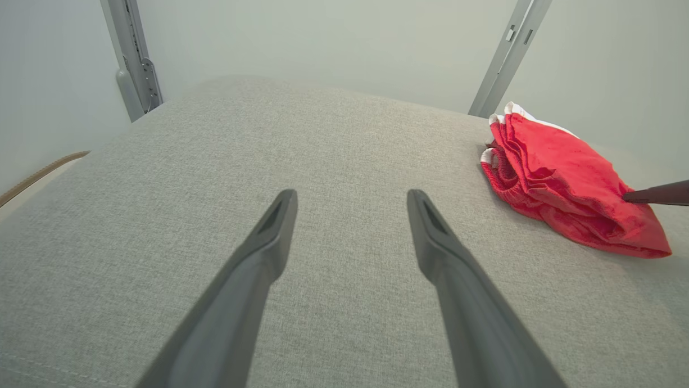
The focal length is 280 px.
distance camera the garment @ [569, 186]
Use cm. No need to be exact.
It's about 25 centimeters away.
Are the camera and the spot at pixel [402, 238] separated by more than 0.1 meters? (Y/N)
Y
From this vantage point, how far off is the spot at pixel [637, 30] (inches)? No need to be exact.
I'd estimate 24 inches.
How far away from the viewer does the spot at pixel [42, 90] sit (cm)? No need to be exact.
47 centimeters, roughly.
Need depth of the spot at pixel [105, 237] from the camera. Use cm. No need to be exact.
Around 21 centimeters.
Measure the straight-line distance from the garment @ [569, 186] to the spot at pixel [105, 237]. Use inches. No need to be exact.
16 inches or so.
